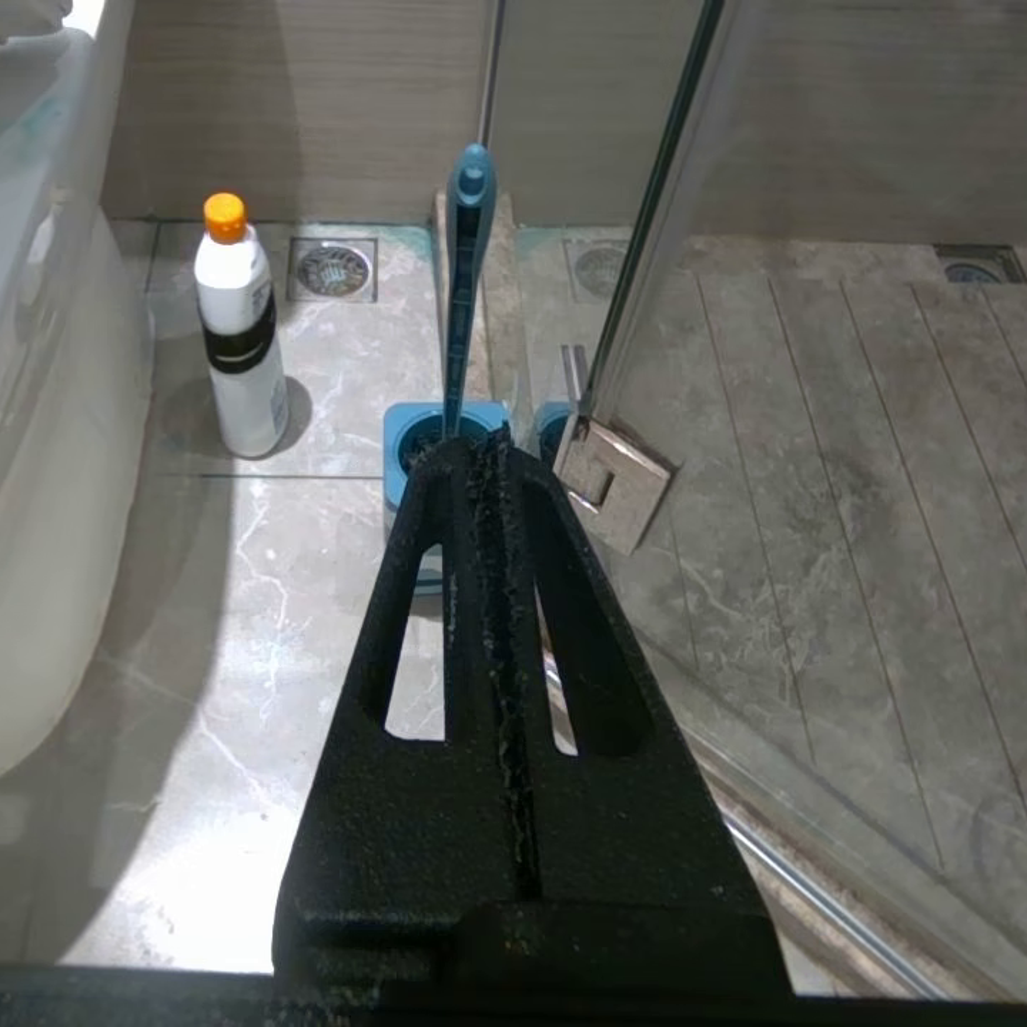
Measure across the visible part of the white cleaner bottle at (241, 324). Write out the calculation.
Real span: about 5.6 cm
Edges: (203, 329), (273, 320)
Apparent span = sqrt((273 - 203)^2 + (329 - 320)^2) = 71 px
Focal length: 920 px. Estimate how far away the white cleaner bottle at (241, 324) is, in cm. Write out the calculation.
Depth = focal length * real span / apparent span = 920 * 5.6 / 71 = 72.6 cm
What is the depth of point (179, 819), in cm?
68.4
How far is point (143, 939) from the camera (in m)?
0.65
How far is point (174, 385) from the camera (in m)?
0.88
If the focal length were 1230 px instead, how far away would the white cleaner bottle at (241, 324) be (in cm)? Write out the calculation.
Depth = focal length * real span / apparent span = 1230 * 5.6 / 71 = 97.0 cm
